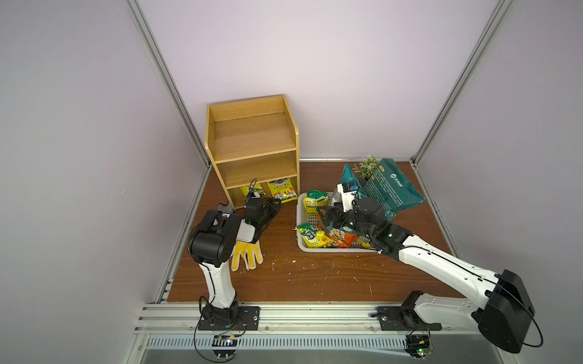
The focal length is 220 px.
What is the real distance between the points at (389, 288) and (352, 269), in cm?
14.0
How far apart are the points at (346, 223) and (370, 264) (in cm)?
31.3
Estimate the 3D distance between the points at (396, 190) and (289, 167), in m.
0.445
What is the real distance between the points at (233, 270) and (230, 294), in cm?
22.4
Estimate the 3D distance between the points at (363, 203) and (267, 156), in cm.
40.2
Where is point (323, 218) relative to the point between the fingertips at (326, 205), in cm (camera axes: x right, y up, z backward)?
-1.7, -3.4, 6.8
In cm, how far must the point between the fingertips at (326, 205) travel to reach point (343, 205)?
10.1
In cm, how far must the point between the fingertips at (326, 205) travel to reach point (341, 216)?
10.3
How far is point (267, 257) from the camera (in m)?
0.894
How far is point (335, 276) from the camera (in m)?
0.842
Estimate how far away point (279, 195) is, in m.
1.033
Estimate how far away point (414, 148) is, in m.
1.196
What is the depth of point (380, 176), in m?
0.825
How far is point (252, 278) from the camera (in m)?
0.844
